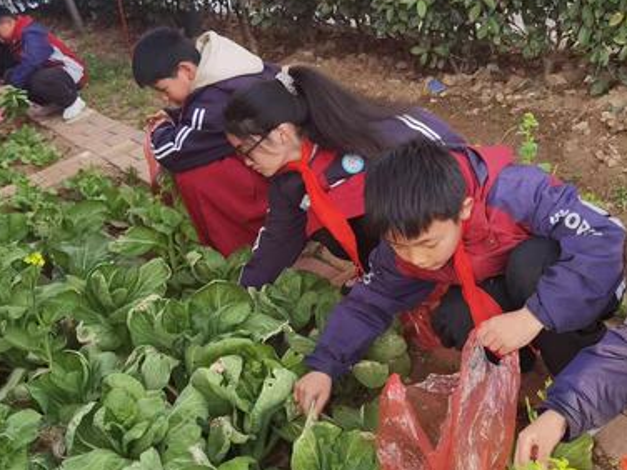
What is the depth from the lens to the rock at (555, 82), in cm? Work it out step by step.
Edge pixels: (542, 81), (568, 81)
Physical size across the line of sight ≈ 14.3 cm
Apparent size = 568 − 542 = 26 px
Focal length ≈ 800 px
Depth = focal length × physical size ÷ apparent size = 800 × 14.3 ÷ 26 = 440.0 cm
